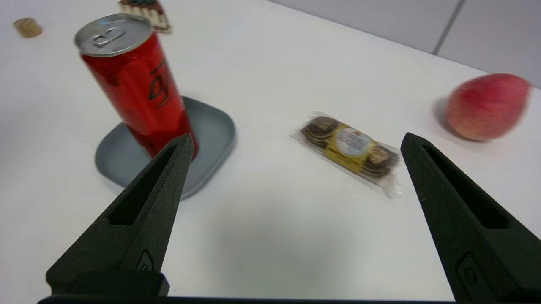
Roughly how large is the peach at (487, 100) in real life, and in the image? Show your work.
Physical size ~ 7.7 cm
Endpoints: (478, 141), (493, 73)
Apparent size = sqrt((493 - 478)**2 + (141 - 73)**2) = 70 px
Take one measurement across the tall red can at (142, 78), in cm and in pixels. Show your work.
Physical size ~ 5.2 cm
Endpoints: (106, 96), (168, 67)
Apparent size = sqrt((168 - 106)**2 + (96 - 67)**2) = 68 px
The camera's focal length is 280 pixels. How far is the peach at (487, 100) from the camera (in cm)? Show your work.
Depth = focal length * physical size / apparent size = 280 * 7.7 / 70 = 30.8 cm
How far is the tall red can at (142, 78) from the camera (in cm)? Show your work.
Depth = focal length * physical size / apparent size = 280 * 5.2 / 68 = 21.4 cm
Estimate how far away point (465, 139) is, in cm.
33.9
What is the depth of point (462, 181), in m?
0.09
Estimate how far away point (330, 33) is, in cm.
49.1
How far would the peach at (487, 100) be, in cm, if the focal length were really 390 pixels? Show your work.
Depth = focal length * physical size / apparent size = 390 * 7.7 / 70 = 42.9 cm
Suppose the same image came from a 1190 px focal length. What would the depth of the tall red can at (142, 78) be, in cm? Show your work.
Depth = focal length * physical size / apparent size = 1190 * 5.2 / 68 = 91.0 cm
